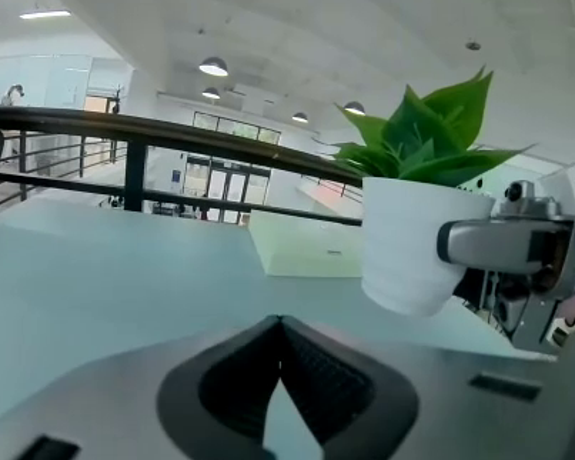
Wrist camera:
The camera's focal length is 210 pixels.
Check: the surface at (x=133, y=86) nearer than 200 cm to camera? Return a boolean.
false
If I'm looking through this camera, how far away is the surface at (x=404, y=220)? Report lengths in cm.
The surface at (x=404, y=220) has a depth from the camera of 13 cm.
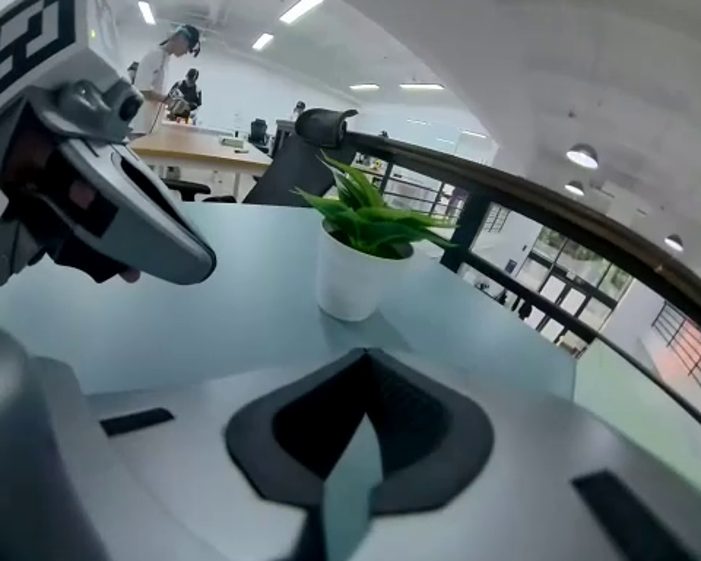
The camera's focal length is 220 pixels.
Check: the surface at (x=216, y=348) nearer than 9.9 cm to camera? Return a boolean.
false
If I'm looking through this camera, how far away is the surface at (x=492, y=119)? Report lengths in cm.
The surface at (x=492, y=119) has a depth from the camera of 261 cm.
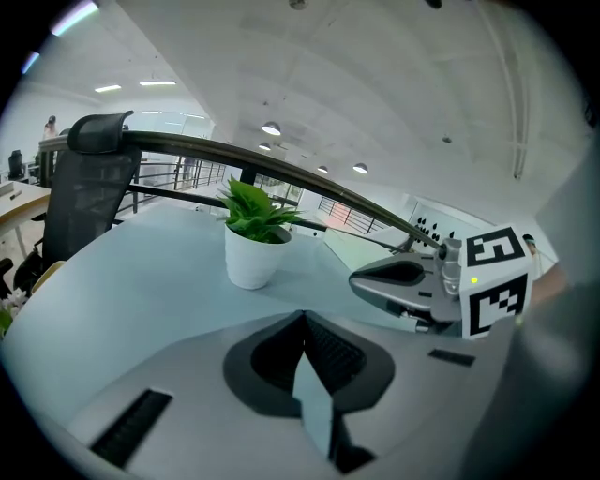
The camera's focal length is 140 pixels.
Check: the surface at (x=329, y=149) nearer than 1400 cm to camera? Return a boolean.
true
If I'm looking through this camera, how far away is the surface at (x=255, y=195)? Report lengths in cm.
The surface at (x=255, y=195) has a depth from the camera of 19 cm.
